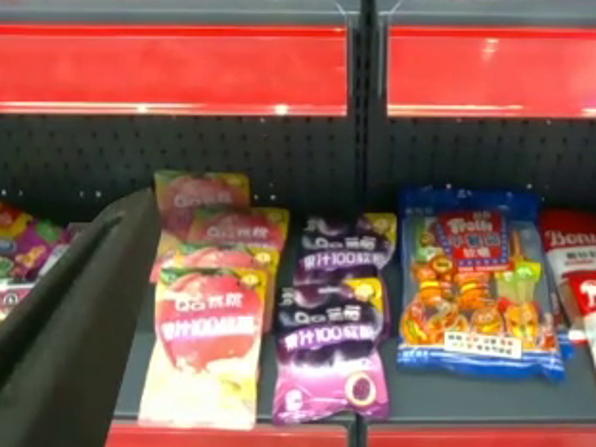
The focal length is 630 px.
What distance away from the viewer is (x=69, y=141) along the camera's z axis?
0.73m

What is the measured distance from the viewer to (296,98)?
0.30 metres

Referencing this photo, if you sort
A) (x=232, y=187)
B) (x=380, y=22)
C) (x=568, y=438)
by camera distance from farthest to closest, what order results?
(x=232, y=187), (x=568, y=438), (x=380, y=22)

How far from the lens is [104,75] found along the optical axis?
12.45 inches

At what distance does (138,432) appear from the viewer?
0.55 metres

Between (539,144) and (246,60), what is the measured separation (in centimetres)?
48.5

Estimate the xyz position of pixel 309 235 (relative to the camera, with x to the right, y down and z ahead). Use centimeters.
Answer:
(1.5, 1.3, 69.4)

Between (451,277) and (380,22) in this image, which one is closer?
(380,22)

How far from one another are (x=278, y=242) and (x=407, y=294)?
15.6cm

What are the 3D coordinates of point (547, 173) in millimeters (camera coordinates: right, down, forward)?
(294, -58, 708)

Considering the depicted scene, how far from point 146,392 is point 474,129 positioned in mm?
428

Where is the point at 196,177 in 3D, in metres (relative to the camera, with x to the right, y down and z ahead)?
(-0.114, -0.052, 0.730)

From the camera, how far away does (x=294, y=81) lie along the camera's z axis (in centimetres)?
29.8

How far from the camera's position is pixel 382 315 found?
0.61 metres

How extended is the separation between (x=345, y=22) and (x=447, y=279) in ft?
1.29

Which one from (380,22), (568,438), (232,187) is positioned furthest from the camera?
(232,187)

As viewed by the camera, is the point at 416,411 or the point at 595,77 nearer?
the point at 595,77

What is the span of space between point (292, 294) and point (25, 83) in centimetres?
37.3

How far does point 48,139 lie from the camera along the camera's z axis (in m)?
0.73

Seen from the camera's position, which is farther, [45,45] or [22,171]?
[22,171]

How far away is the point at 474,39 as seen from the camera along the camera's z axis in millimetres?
274

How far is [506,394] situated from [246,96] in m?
0.40

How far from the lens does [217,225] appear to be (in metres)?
0.71
